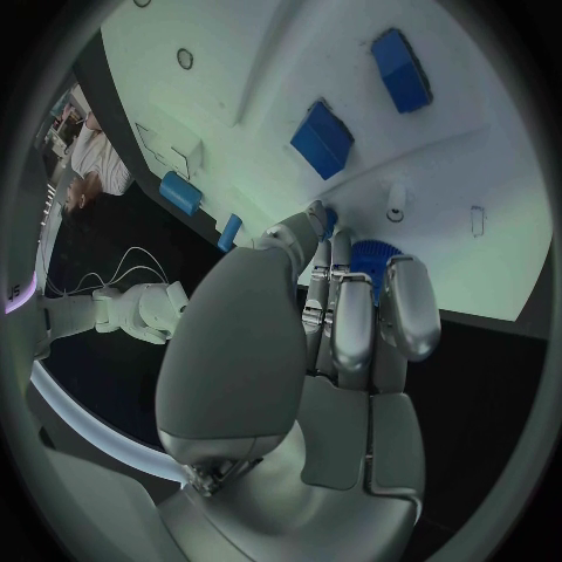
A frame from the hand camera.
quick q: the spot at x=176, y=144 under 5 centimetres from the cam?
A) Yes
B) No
B
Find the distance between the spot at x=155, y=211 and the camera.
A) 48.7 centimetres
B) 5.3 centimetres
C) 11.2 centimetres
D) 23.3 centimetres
A
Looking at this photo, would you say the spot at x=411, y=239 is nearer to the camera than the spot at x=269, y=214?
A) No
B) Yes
B
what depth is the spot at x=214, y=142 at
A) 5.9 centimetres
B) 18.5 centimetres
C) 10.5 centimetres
C
